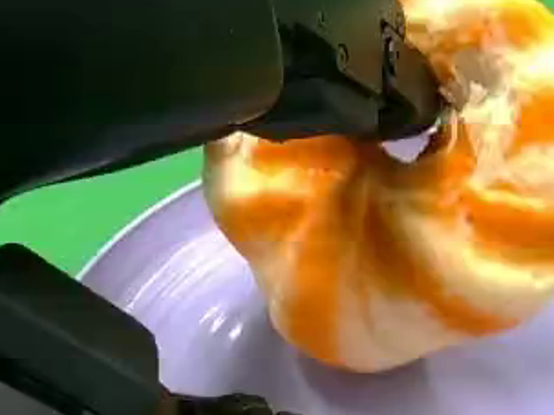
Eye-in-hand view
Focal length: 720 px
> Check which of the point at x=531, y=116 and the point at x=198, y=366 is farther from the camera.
The point at x=198, y=366
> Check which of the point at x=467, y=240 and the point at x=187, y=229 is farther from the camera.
The point at x=187, y=229
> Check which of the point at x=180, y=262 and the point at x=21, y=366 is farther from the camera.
The point at x=180, y=262
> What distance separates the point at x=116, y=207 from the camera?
31.6 cm
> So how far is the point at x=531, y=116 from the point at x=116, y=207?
21.1 cm
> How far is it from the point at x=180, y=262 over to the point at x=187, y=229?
1.4 cm
